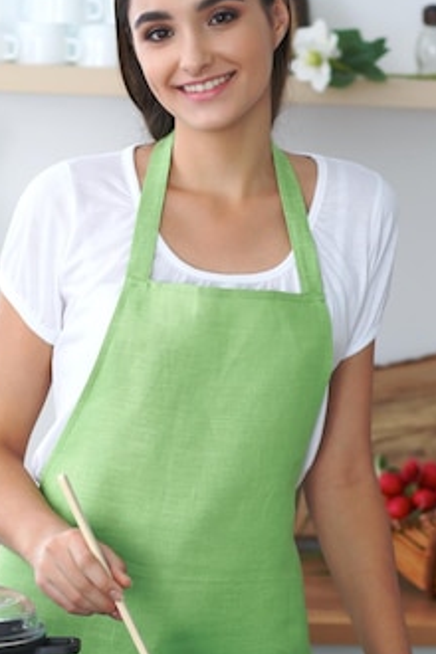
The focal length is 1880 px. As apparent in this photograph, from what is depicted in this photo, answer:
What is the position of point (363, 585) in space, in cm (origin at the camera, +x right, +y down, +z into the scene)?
(16, 29, 209)

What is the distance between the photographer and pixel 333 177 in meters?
2.15

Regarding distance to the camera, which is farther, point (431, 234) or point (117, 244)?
point (431, 234)

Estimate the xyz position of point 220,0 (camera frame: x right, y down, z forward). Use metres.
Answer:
(0.00, -0.35, 2.05)

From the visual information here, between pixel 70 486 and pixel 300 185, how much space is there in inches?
18.5

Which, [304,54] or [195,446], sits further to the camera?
[304,54]

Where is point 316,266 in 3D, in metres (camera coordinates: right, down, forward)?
(0.11, -0.07, 2.07)

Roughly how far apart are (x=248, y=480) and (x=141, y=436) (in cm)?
12

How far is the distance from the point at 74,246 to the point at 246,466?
1.01ft

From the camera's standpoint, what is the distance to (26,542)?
189 centimetres

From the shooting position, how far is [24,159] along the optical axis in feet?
11.4

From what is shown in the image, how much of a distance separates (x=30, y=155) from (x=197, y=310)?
1.53 m

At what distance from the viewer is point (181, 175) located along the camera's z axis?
212cm

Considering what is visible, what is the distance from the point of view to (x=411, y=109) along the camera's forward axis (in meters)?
3.54

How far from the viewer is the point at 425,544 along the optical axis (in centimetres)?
307

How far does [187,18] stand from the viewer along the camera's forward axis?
2042mm

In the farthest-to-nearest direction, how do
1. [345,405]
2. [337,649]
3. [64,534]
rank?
[337,649] > [345,405] > [64,534]

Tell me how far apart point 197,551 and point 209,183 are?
42 cm

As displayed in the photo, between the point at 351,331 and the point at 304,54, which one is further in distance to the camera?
the point at 304,54

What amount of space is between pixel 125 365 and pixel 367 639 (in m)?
0.41

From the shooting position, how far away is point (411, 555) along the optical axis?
3103 mm

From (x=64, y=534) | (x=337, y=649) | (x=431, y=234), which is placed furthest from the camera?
(x=431, y=234)

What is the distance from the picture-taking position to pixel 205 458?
78.5 inches
